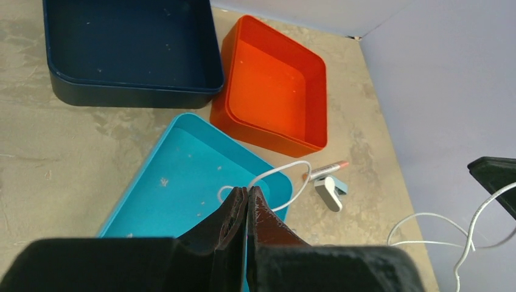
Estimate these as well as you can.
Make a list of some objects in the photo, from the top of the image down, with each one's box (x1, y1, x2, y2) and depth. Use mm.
- black plastic part: [43, 0, 224, 108]; 361 mm
- orange box: [210, 15, 327, 158]; 467 mm
- light blue tray: [99, 113, 293, 237]; 329 mm
- black plastic part: [467, 157, 516, 220]; 173 mm

